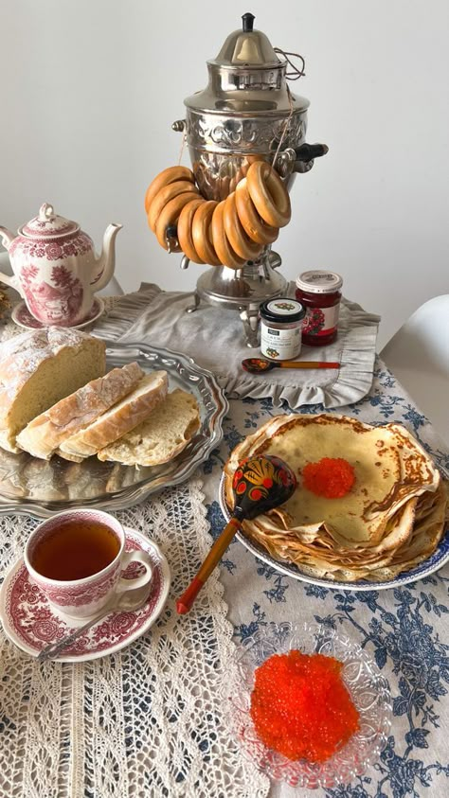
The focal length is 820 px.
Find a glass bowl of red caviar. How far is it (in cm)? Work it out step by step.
Location: (311, 707)
Edges: (244, 639), (368, 766)
Span in pixels = sqrt((368 - 244)**2 + (766 - 639)**2) = 177 px
True span ~ 14.1 cm
Distance = focal length * true span / span in pixels = 820 * 14.1 / 177 = 65.3 cm
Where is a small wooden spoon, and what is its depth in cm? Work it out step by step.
Location: (248, 504)
Edges: (178, 611), (278, 458)
Span in pixels = sqrt((278 - 178)**2 + (611 - 458)**2) = 183 px
True span ~ 17.3 cm
Distance = focal length * true span / span in pixels = 820 * 17.3 / 183 = 77.5 cm
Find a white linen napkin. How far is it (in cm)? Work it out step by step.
Location: (230, 348)
Edges: (99, 320), (369, 374)
Span in pixels = sqrt((369 - 99)**2 + (374 - 320)**2) = 275 px
True span ~ 39.1 cm
Distance = focal length * true span / span in pixels = 820 * 39.1 / 275 = 116.6 cm
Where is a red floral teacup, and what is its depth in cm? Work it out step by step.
Location: (81, 558)
Edges: (25, 548), (151, 577)
Span in pixels = sqrt((151 - 25)**2 + (577 - 548)**2) = 129 px
True span ~ 11.4 cm
Distance = focal length * true span / span in pixels = 820 * 11.4 / 129 = 72.5 cm
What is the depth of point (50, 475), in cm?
89.3
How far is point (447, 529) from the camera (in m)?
0.763
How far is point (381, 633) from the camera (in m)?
0.721
